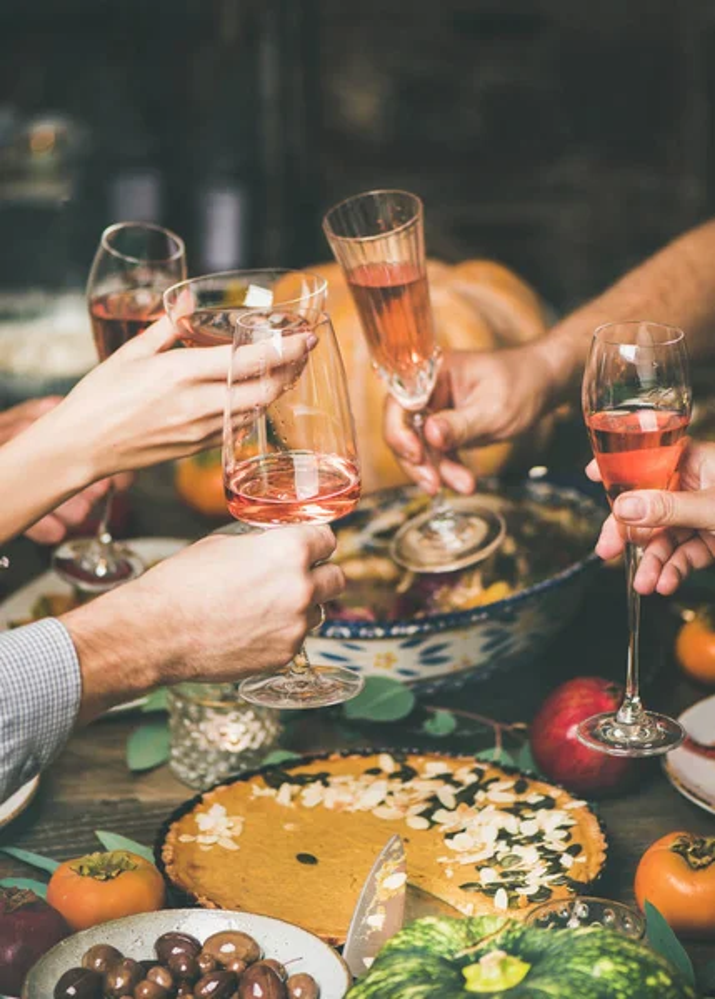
What distance is the glass of rose wine near (625, 465) from the camera at?
=> About 1.144 metres.
From where the camera stands, is the spot at (422, 433) or the pumpkin near (517, 963) closer?
=> The pumpkin near (517, 963).
Q: distance between the glass of rose wine near (625, 465) and the spot at (422, 433)?
=> Best guess: 0.365 metres.
What is the distance between the camera and the spot at (649, 516)?
=> 1.117 metres from the camera.
What is the Euclidean distance between the spot at (649, 516) and the pumpkin near (517, 963)?
=> Around 0.290 metres, point to point.
Along the viewing direction, how far away is the spot at (505, 806)?
=> About 1.176 metres from the camera.
